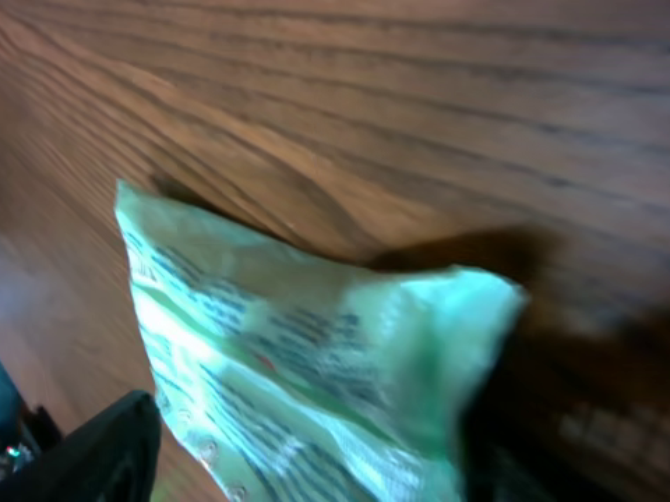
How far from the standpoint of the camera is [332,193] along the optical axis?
103mm

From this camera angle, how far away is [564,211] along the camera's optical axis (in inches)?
2.90

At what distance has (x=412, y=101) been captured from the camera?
84mm

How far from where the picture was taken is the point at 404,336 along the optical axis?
8.5 centimetres

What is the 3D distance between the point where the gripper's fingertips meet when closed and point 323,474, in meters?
0.02

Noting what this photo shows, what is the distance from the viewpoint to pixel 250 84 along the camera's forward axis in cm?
10.9

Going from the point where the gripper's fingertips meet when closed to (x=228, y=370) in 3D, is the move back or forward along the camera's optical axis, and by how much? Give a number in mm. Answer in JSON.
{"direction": "forward", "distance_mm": 20}

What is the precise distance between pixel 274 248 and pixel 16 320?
1.209 ft

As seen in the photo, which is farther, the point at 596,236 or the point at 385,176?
the point at 385,176

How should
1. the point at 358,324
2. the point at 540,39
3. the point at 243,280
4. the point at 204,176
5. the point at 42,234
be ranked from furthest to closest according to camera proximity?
the point at 42,234 → the point at 204,176 → the point at 243,280 → the point at 358,324 → the point at 540,39

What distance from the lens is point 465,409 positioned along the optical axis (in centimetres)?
9.0

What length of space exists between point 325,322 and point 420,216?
0.03 metres

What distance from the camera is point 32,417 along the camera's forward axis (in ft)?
1.38

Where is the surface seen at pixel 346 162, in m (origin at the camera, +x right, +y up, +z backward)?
(0.002, 0.019, -0.098)

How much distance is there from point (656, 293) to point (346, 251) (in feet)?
0.19

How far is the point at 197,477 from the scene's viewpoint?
20.9 cm

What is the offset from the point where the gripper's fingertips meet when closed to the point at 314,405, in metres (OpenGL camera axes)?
(0.002, 0.001, -0.005)

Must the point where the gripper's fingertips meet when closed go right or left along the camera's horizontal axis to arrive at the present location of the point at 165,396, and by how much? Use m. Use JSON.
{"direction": "left", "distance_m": 0.048}

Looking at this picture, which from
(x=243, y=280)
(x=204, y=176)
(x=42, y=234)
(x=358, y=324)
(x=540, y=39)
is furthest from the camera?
(x=42, y=234)

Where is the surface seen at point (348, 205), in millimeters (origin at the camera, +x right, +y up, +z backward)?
(3, 10, -101)

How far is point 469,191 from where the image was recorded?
8.2cm

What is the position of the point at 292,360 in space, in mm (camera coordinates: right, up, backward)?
(-10, -25, -101)

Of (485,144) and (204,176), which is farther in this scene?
(204,176)

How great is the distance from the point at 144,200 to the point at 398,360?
9.5 cm

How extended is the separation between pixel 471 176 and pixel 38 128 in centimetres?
21.4

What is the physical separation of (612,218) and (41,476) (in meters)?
0.09
